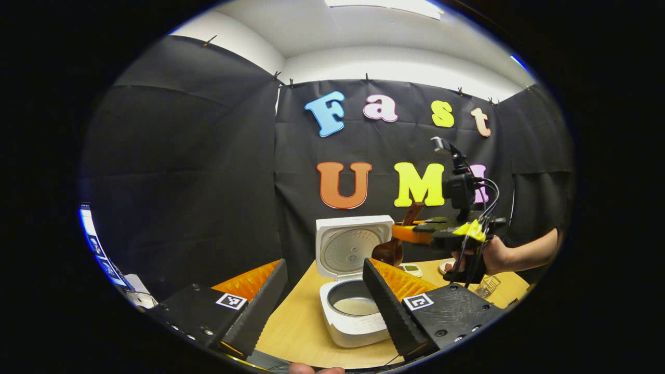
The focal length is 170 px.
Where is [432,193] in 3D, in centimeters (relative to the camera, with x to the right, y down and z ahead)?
(60.3, 3.0, 85.8)

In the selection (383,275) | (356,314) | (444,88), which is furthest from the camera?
(444,88)

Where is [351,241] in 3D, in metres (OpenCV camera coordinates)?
(0.056, 0.168, 0.441)

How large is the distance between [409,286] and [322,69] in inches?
54.19

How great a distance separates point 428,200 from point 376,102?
75.7 centimetres

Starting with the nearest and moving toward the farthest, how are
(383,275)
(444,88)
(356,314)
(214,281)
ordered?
(383,275)
(356,314)
(214,281)
(444,88)

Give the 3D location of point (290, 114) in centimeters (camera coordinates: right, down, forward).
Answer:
(-26.3, -54.8, 95.2)

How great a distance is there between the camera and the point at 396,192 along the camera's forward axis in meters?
0.903

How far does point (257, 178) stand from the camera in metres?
0.827

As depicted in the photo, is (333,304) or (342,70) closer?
(333,304)

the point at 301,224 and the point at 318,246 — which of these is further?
the point at 301,224

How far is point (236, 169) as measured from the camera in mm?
698

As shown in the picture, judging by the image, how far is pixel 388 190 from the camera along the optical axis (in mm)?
910

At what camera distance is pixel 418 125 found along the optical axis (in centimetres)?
85.3

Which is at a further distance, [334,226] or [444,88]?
[444,88]

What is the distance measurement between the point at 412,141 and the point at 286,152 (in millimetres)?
775

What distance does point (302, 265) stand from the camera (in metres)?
0.960

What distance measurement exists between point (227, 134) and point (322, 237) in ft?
2.184

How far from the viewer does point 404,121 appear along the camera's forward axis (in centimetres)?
87.0

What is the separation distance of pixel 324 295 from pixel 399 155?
0.876 m

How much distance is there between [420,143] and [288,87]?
3.262 feet

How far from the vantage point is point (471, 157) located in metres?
0.786

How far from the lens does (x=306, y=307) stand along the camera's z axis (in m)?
0.417
